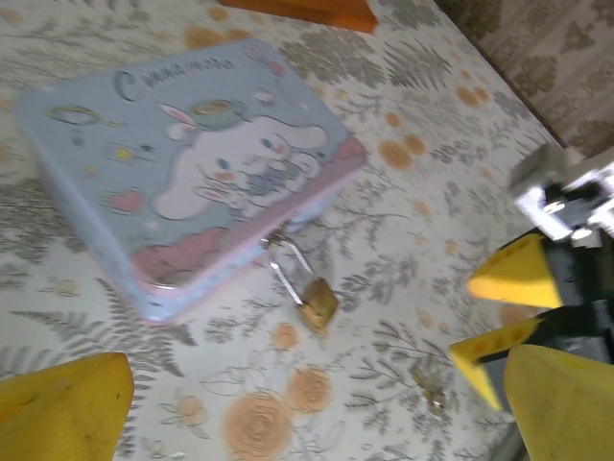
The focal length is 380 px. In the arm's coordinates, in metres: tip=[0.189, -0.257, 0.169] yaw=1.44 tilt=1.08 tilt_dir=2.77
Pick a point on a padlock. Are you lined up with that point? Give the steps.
Padlock: at (318, 303)
Where the gripper would land if it went straight down: (206, 427)
Offset right in the image ≈ 0.062 m
Offset up in the image ≈ 0.077 m
Image right, in the arm's axes = (cos(yaw), sin(yaw)) = (cos(1.44), sin(1.44)) = (0.130, 0.991)
Image up, in the arm's axes = (-sin(yaw), cos(yaw)) = (-0.991, 0.130)
Move = offset right × image right + offset up × image up = 0.062 × (0.130, 0.991) + 0.077 × (-0.991, 0.130) = (-0.068, 0.071) m
Goal = tip + move = (0.189, -0.257) + (-0.068, 0.071) = (0.121, -0.186) m
Length of the move = √((-0.068)² + 0.071²) = 0.098 m
Lined up (within 0.02 m)? 0.098 ≥ 0.02, so no
